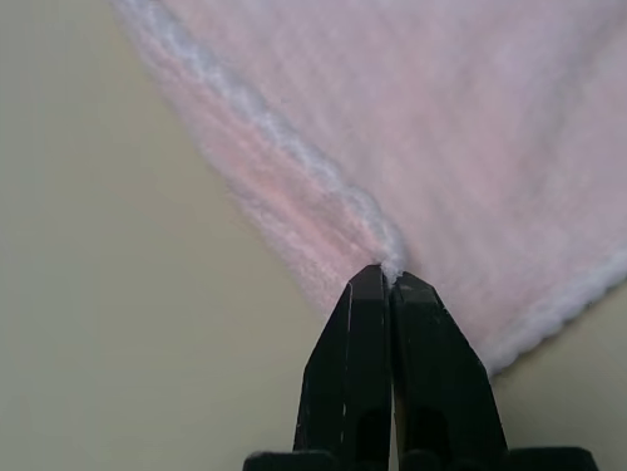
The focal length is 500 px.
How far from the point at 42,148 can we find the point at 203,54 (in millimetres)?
65

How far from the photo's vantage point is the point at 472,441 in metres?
0.070

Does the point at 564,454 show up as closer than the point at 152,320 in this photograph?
Yes

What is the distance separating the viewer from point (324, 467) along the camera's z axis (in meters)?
0.062

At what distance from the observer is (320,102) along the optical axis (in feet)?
0.587

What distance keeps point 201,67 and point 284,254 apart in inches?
2.88

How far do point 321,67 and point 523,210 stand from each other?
8.9 centimetres

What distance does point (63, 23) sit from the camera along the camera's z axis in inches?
7.54

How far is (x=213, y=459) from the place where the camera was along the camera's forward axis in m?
0.139

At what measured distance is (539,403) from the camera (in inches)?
5.73

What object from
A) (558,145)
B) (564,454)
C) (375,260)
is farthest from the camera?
(558,145)

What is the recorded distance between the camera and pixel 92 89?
7.14 inches

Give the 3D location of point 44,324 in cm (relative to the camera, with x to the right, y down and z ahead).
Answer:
(-8.2, 2.7, 15.2)

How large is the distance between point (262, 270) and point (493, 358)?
3.03 inches

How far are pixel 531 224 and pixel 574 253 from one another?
17 mm

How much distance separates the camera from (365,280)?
0.115 metres

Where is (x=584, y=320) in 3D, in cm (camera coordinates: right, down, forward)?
(8.8, 2.8, 15.5)

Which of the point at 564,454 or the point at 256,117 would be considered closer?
the point at 564,454

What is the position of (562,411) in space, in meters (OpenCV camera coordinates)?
(0.076, 0.053, 0.145)

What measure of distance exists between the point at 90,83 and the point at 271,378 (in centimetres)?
12.4

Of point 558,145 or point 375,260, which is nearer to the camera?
point 375,260

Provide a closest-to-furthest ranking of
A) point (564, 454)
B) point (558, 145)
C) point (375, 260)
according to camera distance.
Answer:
point (564, 454) < point (375, 260) < point (558, 145)

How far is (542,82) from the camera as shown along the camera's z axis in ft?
0.608
